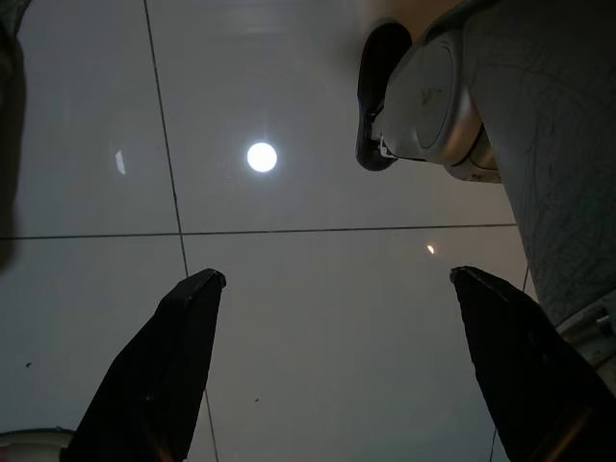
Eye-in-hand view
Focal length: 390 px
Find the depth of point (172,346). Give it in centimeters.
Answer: ~7.4 centimeters
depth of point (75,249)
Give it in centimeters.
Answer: ~66.4 centimeters
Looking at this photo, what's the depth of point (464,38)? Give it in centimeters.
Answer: ~19.0 centimeters
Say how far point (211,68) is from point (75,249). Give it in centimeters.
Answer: ~38.6 centimeters
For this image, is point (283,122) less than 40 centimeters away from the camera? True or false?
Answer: false
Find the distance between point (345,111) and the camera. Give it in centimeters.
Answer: ~59.0 centimeters
